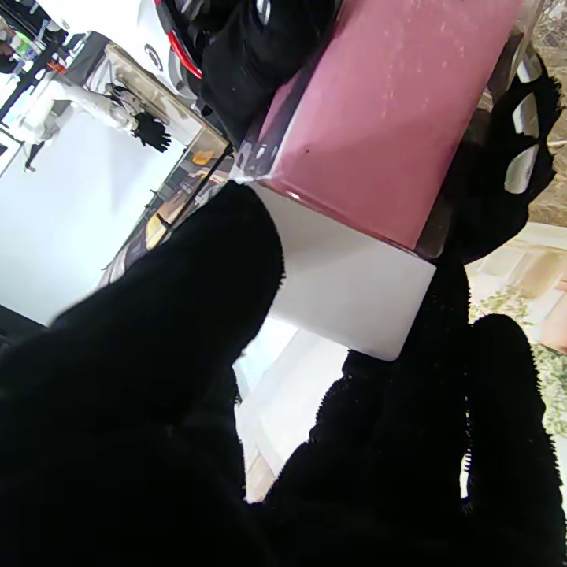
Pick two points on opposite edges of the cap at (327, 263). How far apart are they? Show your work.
True size ≈ 2.7 cm
Opposite edges: (299, 328), (345, 226)
Size in pixels = √((345 − 299)² + (328 − 226)²) = 112 px
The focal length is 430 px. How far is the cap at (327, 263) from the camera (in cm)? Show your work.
Distance = focal length × true size ÷ size in pixels = 430 × 2.7 ÷ 112 = 10.4 cm
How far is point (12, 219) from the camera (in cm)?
322.7
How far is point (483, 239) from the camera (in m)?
0.117
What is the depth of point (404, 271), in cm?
10.8
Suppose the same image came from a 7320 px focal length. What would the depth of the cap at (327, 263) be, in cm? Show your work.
Distance = focal length × true size ÷ size in pixels = 7320 × 2.7 ÷ 112 = 176.5 cm
